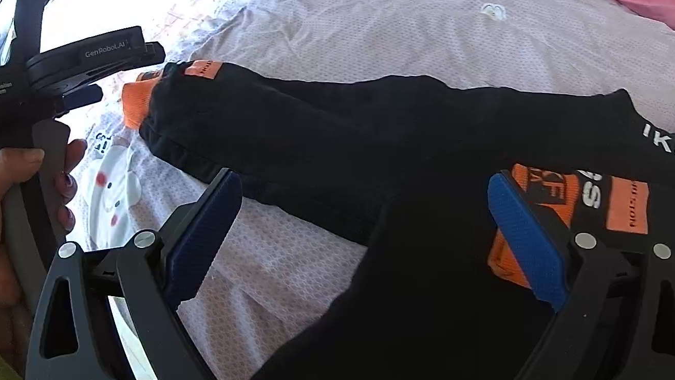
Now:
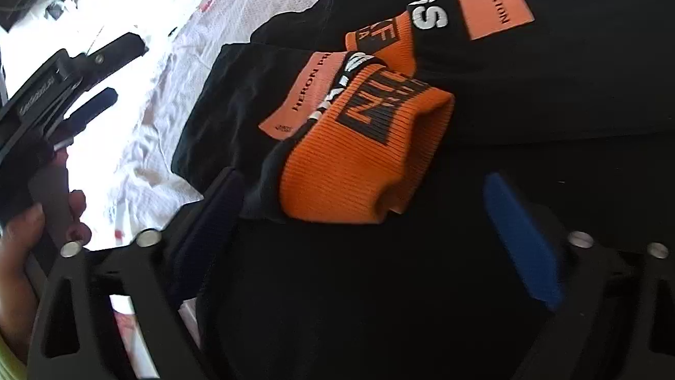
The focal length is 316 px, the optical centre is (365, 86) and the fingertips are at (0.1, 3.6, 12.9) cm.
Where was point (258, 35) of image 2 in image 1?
[399, 87]
